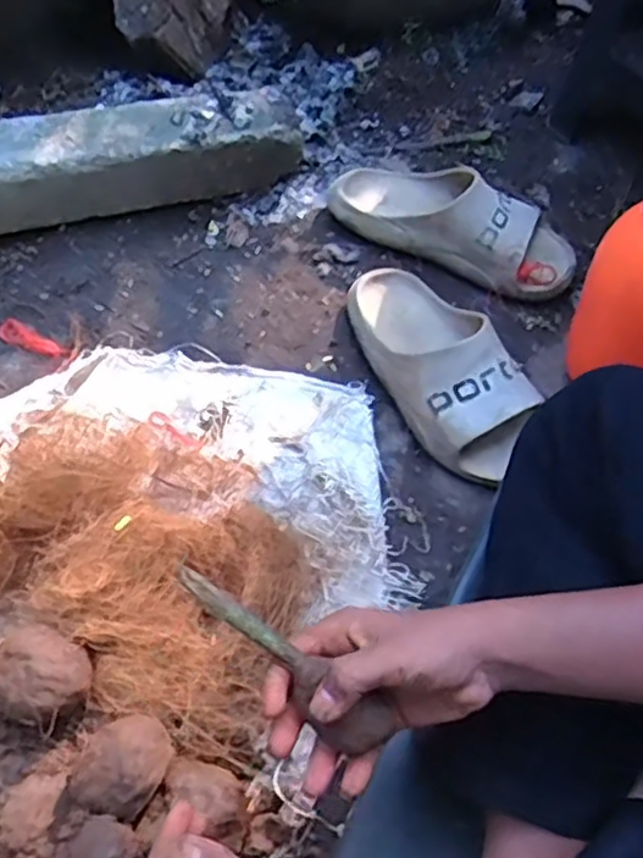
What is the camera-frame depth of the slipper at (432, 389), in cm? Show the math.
Opposite edges: (360, 275), (501, 480)
Real size across the line of sight ≈ 24.0 cm
Size in pixels = √((501 - 360)² + (480 - 275)²) = 249 px
Focal length ≈ 790 px
Distance = focal length × real size / size in pixels = 790 × 24.0 / 249 = 76.1 cm
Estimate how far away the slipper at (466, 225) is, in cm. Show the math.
Opposite edges: (338, 177), (575, 274)
Real size across the line of sight ≈ 28.4 cm
Size in pixels = √((575 - 338)² + (274 - 177)²) = 256 px
Distance = focal length × real size / size in pixels = 790 × 28.4 / 256 = 87.6 cm
